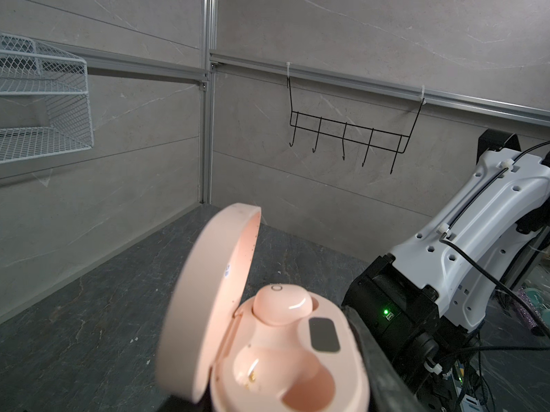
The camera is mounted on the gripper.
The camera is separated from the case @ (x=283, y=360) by 3 inches.
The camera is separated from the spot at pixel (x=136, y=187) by 26 inches.
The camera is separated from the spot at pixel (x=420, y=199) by 26 inches.
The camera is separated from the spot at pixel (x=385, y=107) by 24 inches.
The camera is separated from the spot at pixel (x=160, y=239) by 27 inches.
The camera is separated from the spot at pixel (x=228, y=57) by 27 inches.
